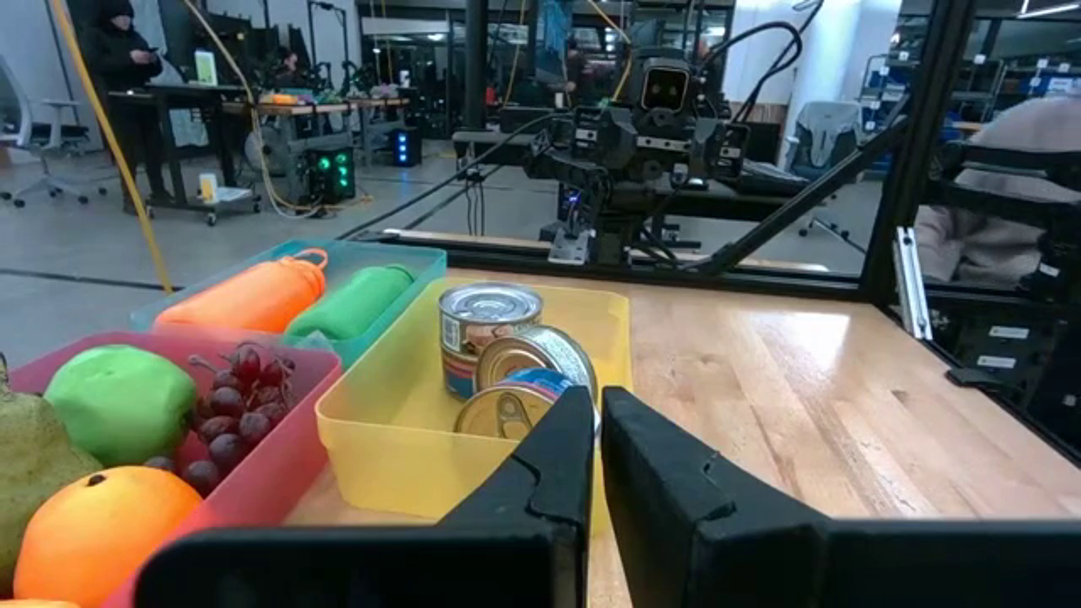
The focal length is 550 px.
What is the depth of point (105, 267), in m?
3.095
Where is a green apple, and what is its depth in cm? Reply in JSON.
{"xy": [117, 402], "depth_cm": 31.2}
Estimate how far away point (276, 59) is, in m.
3.766
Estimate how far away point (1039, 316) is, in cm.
68.6
